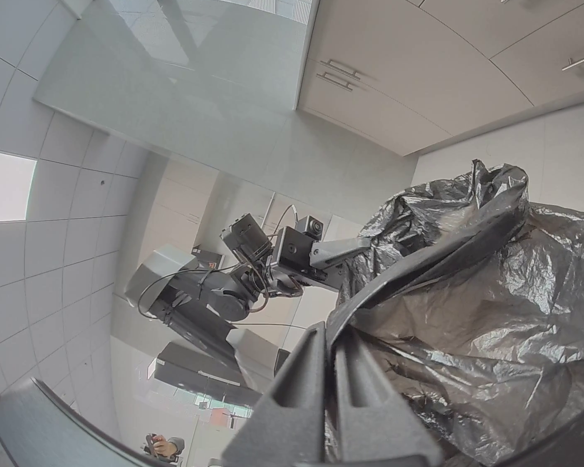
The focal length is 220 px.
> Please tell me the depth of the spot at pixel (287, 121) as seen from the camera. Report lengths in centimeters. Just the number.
102.5
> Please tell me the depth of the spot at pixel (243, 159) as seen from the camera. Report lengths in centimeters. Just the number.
103.6
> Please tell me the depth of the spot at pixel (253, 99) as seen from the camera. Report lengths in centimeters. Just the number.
99.9
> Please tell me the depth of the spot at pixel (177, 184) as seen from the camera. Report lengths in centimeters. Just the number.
260.9
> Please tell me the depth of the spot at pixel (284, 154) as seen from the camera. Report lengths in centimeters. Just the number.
104.6
